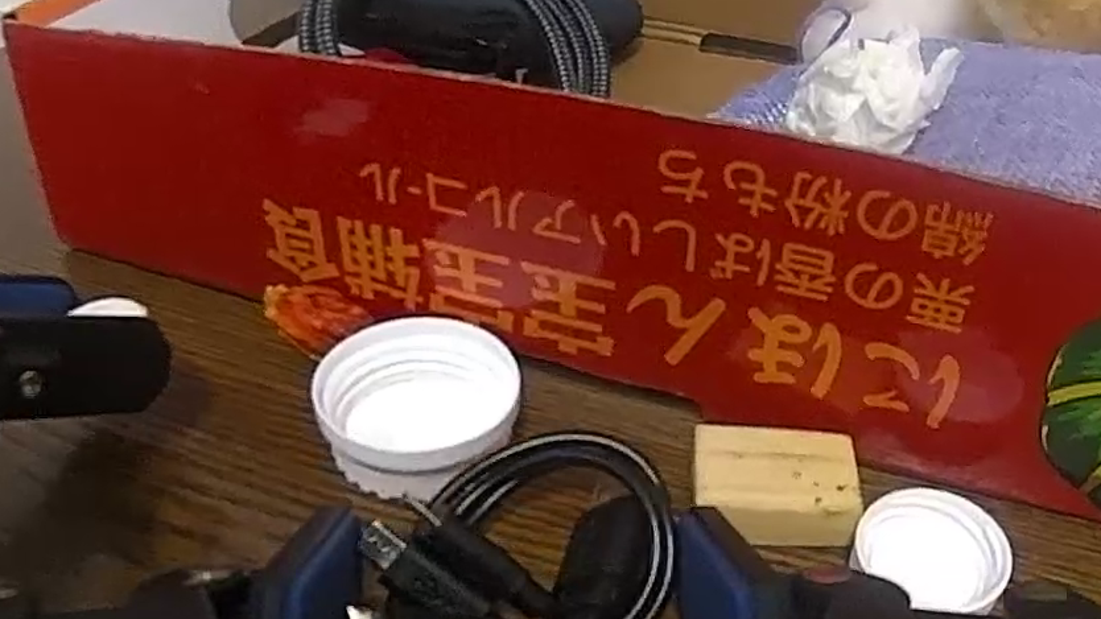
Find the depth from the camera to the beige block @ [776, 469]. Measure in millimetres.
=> 178 mm
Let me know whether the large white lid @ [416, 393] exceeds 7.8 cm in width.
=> no
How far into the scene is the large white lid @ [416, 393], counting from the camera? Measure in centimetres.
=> 19.7 cm
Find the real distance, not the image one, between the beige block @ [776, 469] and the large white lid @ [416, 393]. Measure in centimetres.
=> 7.2 cm
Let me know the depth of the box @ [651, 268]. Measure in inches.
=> 7.3 in
